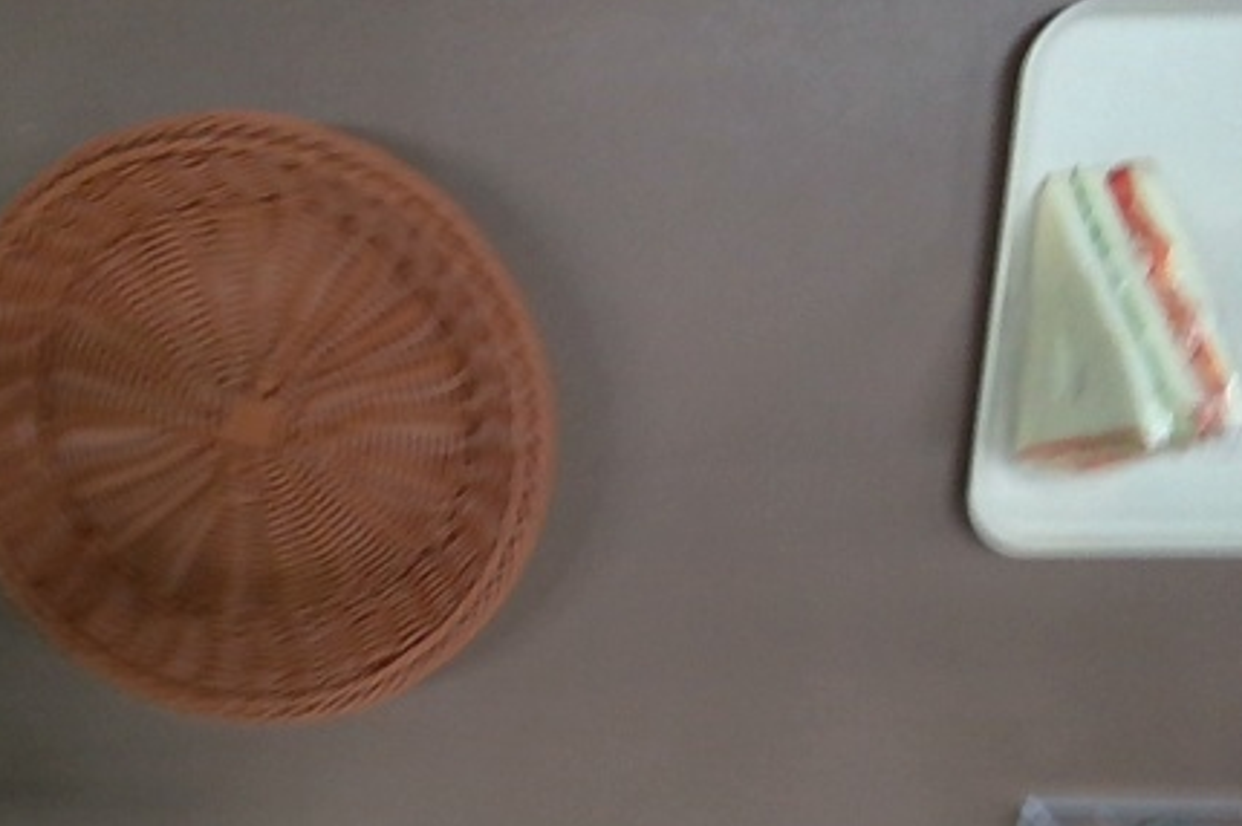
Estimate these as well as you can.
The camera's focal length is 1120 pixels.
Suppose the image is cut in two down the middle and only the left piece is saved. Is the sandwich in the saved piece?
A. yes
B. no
B.
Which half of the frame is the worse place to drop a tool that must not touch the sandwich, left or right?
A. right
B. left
A.
